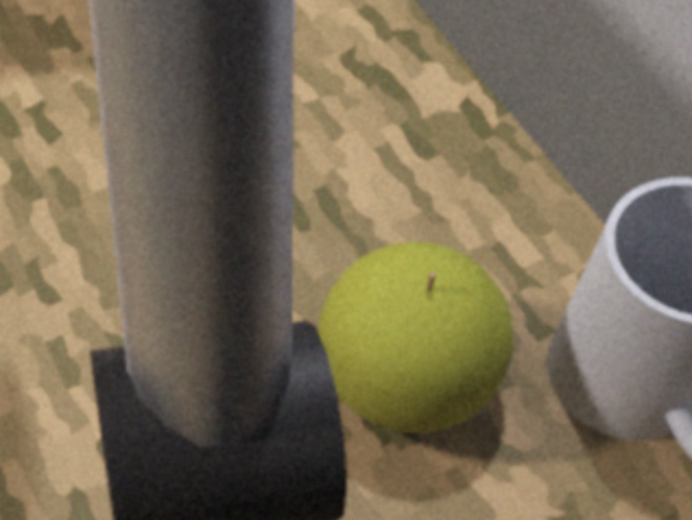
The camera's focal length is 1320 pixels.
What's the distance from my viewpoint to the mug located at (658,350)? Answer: 20.1 in
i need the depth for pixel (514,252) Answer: 24.2 in
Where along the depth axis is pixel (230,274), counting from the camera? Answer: 12.3 in
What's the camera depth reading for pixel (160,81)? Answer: 11.1 in
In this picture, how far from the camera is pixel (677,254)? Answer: 22.1 in
